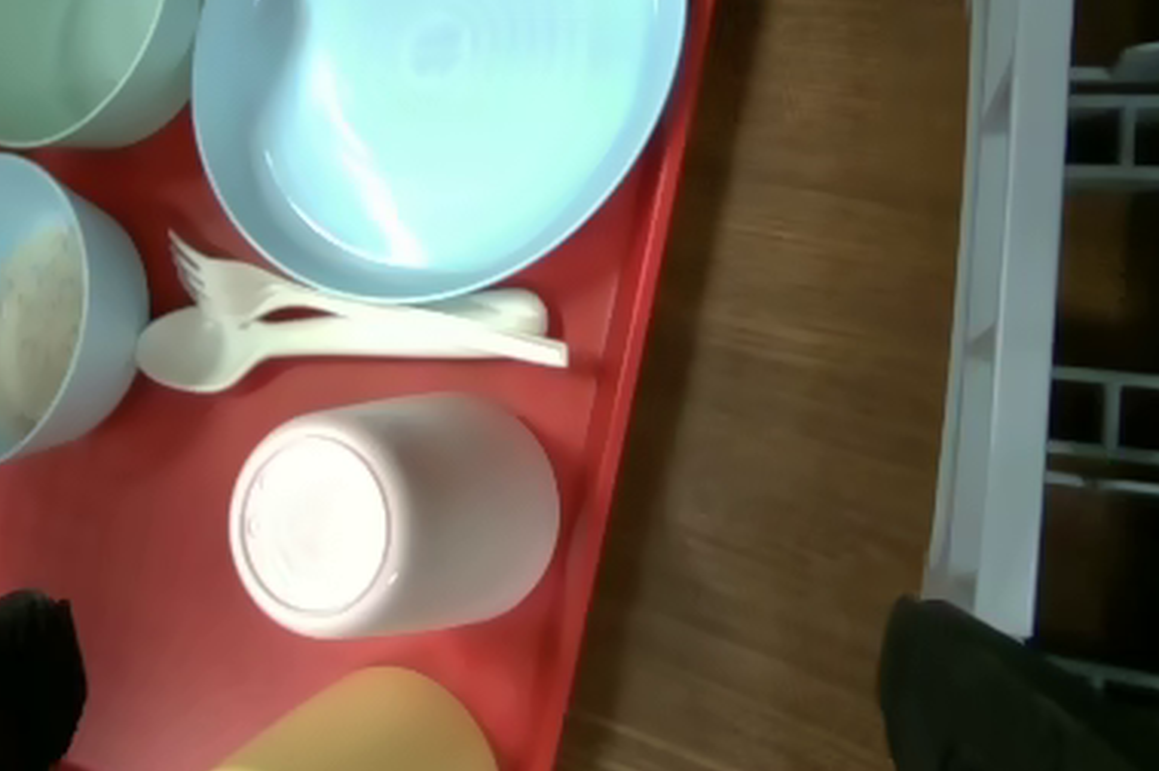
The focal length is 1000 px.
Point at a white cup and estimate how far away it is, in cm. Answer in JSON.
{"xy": [402, 530], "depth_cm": 24.2}
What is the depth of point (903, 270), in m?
0.284
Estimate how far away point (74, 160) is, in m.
0.420
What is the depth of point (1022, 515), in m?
0.178
